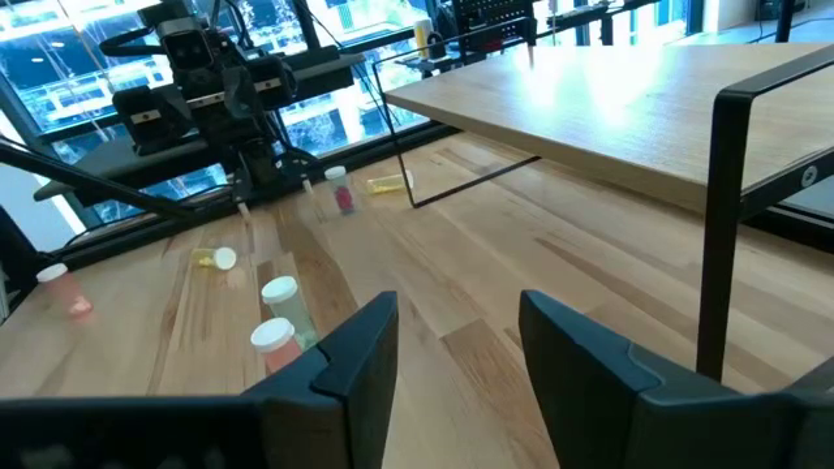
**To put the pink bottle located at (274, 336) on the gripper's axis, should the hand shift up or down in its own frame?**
Move down.

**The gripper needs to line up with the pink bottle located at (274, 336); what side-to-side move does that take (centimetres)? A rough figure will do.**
Around 11 cm left.

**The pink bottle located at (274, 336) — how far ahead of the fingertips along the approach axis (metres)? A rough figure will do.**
Close to 0.13 m.

